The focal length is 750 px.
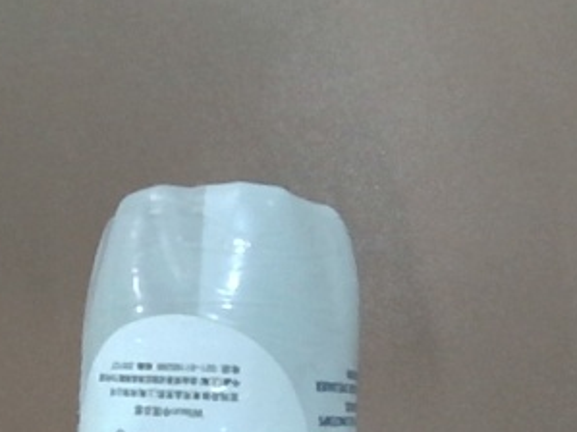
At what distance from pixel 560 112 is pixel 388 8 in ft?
0.23

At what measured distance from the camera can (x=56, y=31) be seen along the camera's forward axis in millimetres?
274

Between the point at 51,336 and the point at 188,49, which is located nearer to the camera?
the point at 51,336

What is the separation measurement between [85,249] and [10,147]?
1.89 inches

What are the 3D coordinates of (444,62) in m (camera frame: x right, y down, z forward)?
(0.053, -0.052, 0.262)

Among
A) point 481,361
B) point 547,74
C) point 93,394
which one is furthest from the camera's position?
point 547,74

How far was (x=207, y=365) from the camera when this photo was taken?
159 millimetres

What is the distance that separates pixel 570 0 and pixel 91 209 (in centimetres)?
18.0

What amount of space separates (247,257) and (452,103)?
117mm

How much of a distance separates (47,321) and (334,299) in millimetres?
113

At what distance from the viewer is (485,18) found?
265 mm

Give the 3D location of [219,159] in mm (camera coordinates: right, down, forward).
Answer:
(-24, -19, 257)

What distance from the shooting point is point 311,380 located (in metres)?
0.17

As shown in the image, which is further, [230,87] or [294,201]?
[230,87]

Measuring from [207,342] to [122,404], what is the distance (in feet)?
0.08

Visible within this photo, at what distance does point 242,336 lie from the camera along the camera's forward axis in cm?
16.3

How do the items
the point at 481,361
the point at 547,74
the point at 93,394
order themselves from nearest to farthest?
the point at 93,394
the point at 481,361
the point at 547,74

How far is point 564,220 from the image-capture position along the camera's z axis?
0.24 metres

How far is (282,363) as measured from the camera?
0.540 ft

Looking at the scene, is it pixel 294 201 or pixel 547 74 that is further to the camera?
pixel 547 74

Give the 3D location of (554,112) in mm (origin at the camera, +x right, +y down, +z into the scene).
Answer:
(88, -34, 255)

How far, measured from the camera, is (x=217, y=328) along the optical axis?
6.42 inches

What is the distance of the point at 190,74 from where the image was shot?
26.6cm
